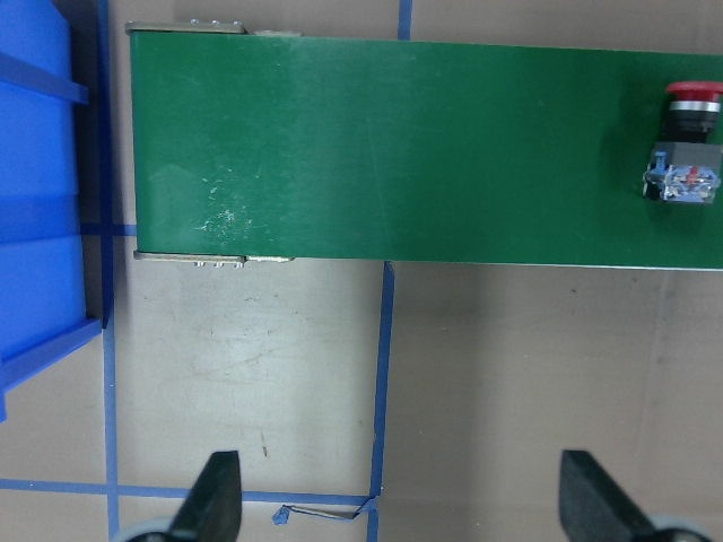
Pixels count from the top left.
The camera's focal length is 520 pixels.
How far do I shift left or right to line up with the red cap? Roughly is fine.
Right: 21 centimeters.
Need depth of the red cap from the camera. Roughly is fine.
Around 35 centimeters.
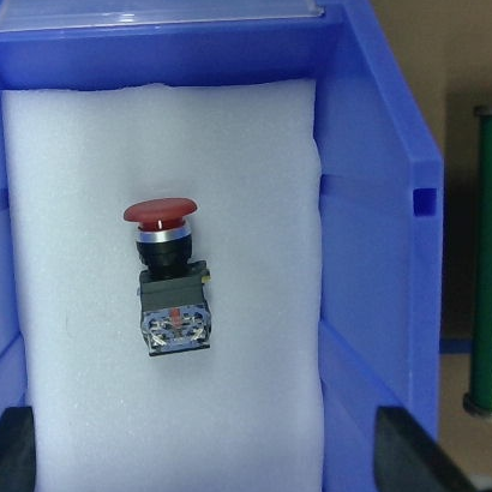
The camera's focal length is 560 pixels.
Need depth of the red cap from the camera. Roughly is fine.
Around 27 centimeters.
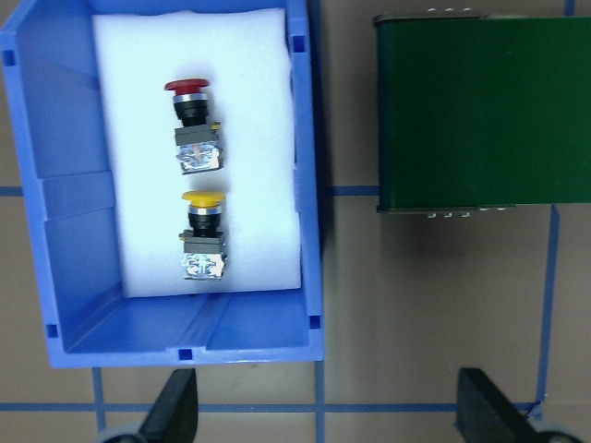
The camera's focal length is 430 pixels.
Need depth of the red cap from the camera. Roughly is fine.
Around 37 centimeters.
